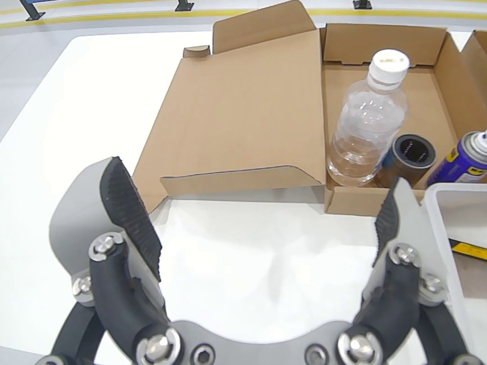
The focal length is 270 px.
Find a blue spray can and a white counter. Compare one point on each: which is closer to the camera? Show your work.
Blue spray can: at (469, 156), depth ≈ 27.8 cm
White counter: at (14, 185), depth ≈ 39.3 cm
Comparison: 27.8 < 39.3
Answer: blue spray can
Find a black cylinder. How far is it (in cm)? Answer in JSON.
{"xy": [412, 153], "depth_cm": 32.3}
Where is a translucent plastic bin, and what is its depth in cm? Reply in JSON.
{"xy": [441, 229], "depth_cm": 23.5}
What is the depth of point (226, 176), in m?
0.289
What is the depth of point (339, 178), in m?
0.354
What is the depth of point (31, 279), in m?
0.320
